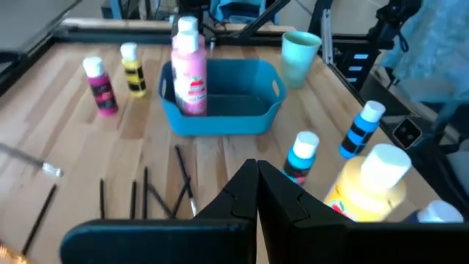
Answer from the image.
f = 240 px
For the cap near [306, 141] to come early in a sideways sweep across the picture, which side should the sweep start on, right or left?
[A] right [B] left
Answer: A
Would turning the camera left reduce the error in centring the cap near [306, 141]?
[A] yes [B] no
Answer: B
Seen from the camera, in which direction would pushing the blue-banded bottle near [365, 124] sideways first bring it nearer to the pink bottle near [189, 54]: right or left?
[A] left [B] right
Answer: A
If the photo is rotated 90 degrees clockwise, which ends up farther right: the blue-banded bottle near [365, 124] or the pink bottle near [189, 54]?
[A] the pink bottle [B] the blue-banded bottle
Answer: A
